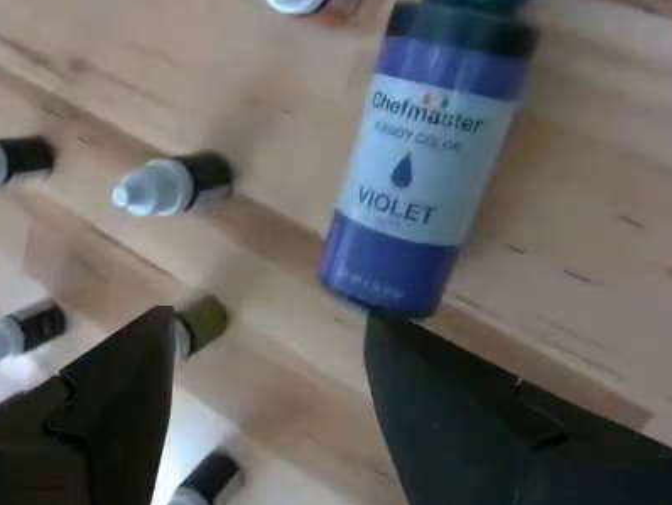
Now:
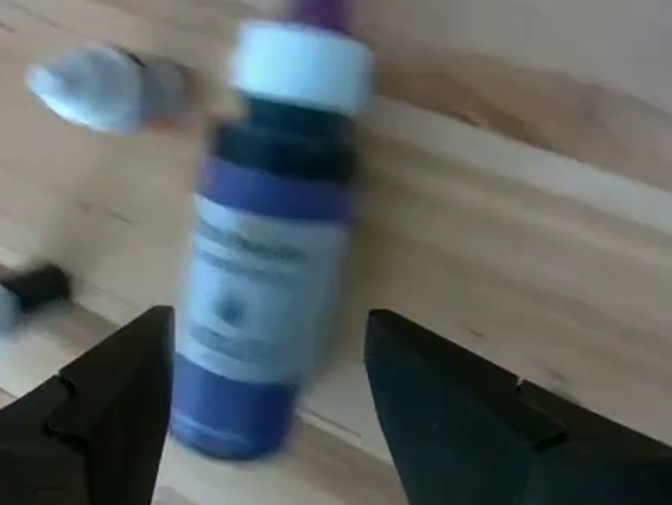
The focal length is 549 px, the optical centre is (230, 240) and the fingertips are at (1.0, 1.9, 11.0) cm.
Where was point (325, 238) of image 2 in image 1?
[499, 110]
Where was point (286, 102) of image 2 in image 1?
out of view
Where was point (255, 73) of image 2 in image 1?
out of view
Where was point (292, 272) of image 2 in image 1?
[465, 142]
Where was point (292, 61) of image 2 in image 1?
out of view
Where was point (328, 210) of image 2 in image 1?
[505, 83]
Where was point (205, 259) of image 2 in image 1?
[380, 129]
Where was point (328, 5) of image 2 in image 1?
out of view
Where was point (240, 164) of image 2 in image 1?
[425, 41]
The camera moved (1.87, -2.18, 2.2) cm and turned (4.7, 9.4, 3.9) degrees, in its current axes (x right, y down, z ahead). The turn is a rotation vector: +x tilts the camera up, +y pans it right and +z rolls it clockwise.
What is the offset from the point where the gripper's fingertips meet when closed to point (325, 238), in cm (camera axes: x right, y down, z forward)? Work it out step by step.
Same point in image 1: (499, 110)
Lens distortion: small
With the camera's turn undone = (499, 110) rotated by (-4.7, -9.4, -3.9) degrees = (384, 150)
Disparity in y = 150 - 238 = -88 px
Pixels from centre = 150 - 240 = -90 px
Depth = (focal length × move down - pixels from centre × move ahead) / disparity = (549 × (-2.18) - (-90) × 2.2) / (-88) = (-1196.82 - (-198)) / (-88) = -998.82 / (-88) = 11.4 cm
Right of the camera = (x - centre x) × depth / focal length = (325 - 230) × 11.4 / 549 = 2.0 cm
Down from the camera = (y - centre y) × depth / focal length = (238 - 240) × 11.4 / 549 = 0.0 cm
From the fingertips = (right, down, depth) - fingertips = (2.0, 0.0, 11.4) - (1.0, 1.9, 11.0) = (1.0, -1.9, 0.4) cm
Between the fingers? maybe
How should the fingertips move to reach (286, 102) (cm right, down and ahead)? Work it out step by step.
Same point in image 1: out of view, so can't triangulate
Depth by eye ≈ 10.9 cm
Right of the camera = (x - centre x) × depth / focal length = (286 - 230) × 10.9 / 549 = 1.1 cm
Down from the camera = (y - centre y) × depth / focal length = (102 - 240) × 10.9 / 549 = -2.7 cm
From the fingertips = (right, down, depth) - fingertips = (1.1, -2.7, 10.9) - (1.0, 1.9, 11.0) = (0.1, -4.6, -0.1) cm
Between the fingers? no
